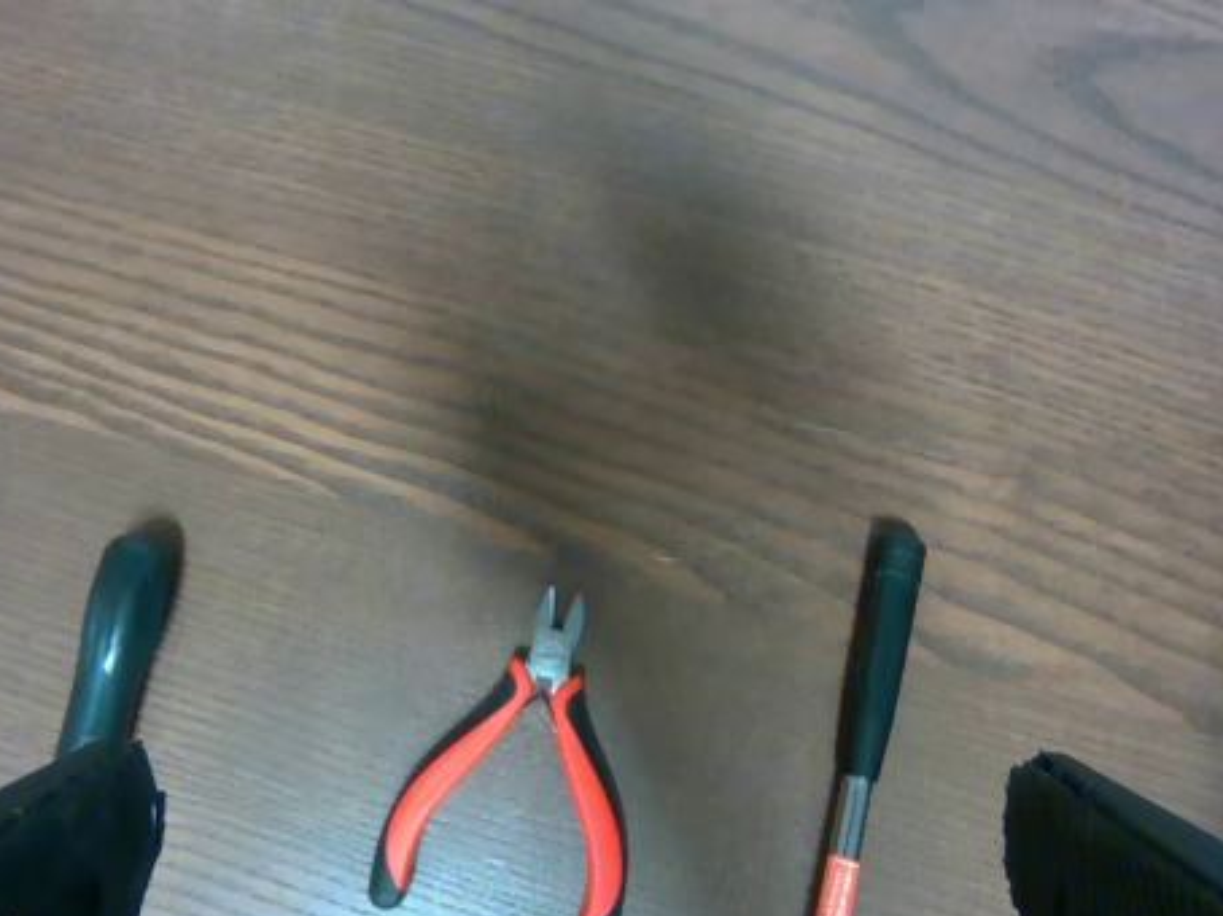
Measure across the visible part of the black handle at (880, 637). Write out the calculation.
Real size ≈ 8.5 cm
Edges: (856, 774), (902, 522)
Apparent size = sqrt((902 - 856)^2 + (774 - 522)^2) = 256 px
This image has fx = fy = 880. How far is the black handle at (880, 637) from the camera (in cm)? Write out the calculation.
Distance from the camera = focal length * real size / apparent size = 880 * 8.5 / 256 = 29.2 cm
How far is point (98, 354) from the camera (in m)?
0.303
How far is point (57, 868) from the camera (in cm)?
7.9
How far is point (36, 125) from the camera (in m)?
0.323
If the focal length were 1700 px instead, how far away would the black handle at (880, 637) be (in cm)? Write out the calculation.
Distance from the camera = focal length * real size / apparent size = 1700 * 8.5 / 256 = 56.4 cm
